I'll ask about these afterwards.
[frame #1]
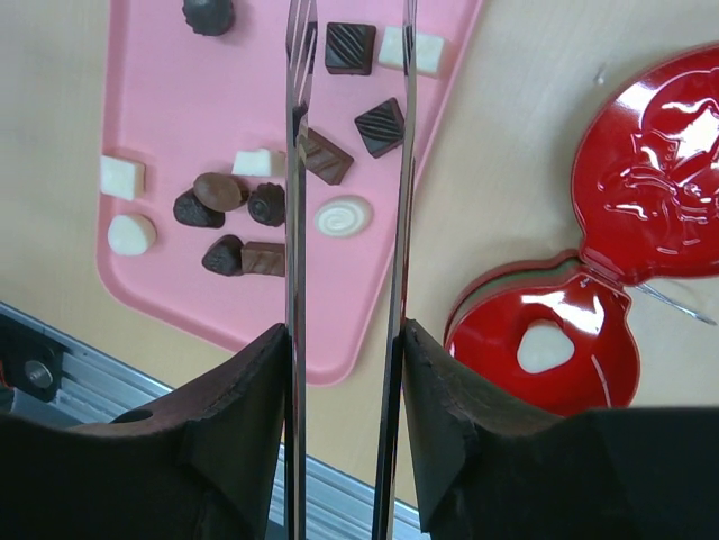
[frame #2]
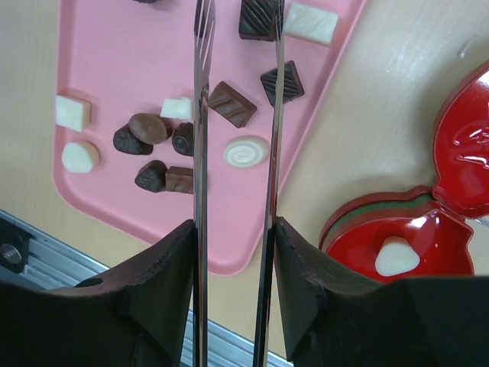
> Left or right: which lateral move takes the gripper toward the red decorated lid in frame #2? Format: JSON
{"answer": "right"}
